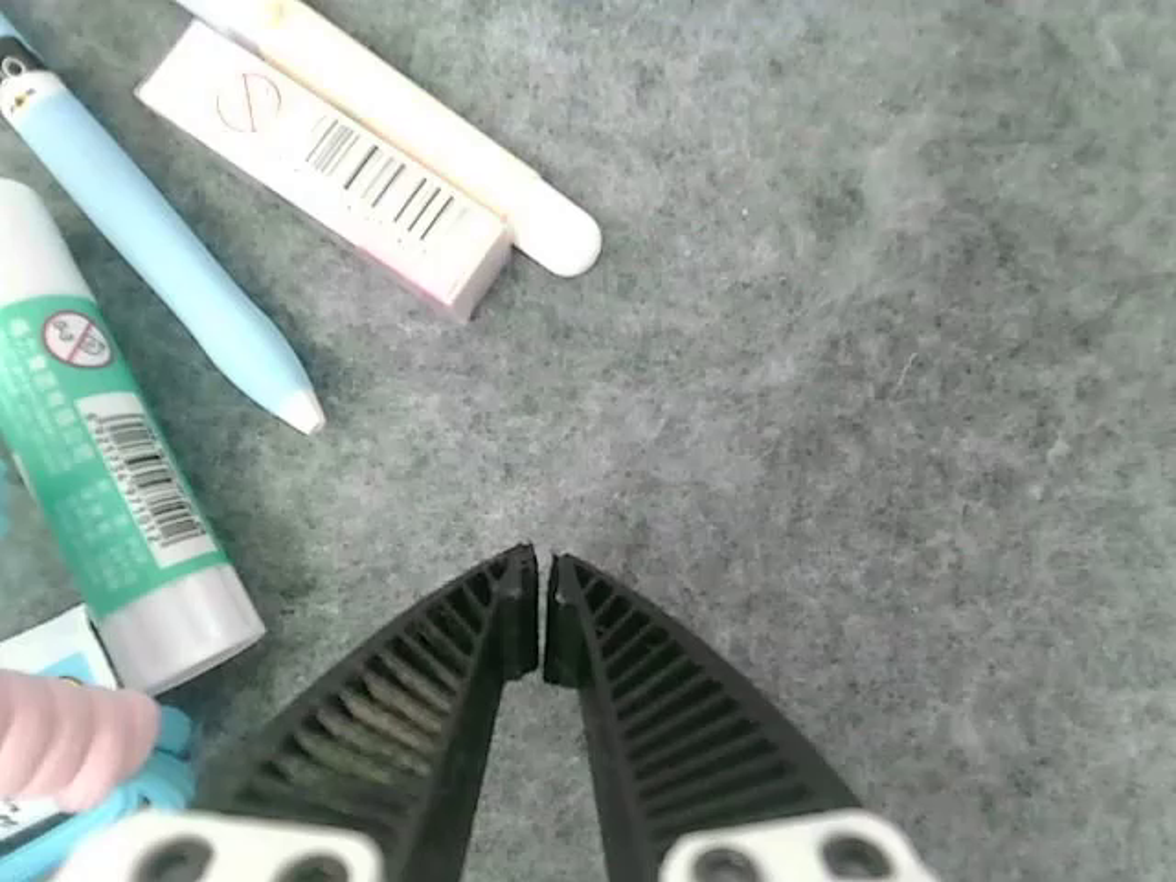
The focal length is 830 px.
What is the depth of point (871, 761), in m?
0.13
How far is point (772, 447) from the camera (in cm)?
13.7
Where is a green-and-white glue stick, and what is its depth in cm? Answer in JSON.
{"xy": [103, 469], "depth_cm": 12.0}
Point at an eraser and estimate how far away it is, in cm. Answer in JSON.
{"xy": [322, 162], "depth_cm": 12.7}
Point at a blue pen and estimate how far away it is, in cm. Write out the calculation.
Position in the image: (166, 260)
Edge pixels: (122, 255), (173, 210)
Apparent span = sqrt((173 - 122)^2 + (255 - 210)^2) = 68 px
Physical span: about 1.1 cm
Depth = focal length * physical span / apparent span = 830 * 1.1 / 68 = 13.4 cm
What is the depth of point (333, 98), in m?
0.13
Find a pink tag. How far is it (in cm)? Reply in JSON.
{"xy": [65, 735], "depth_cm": 10.1}
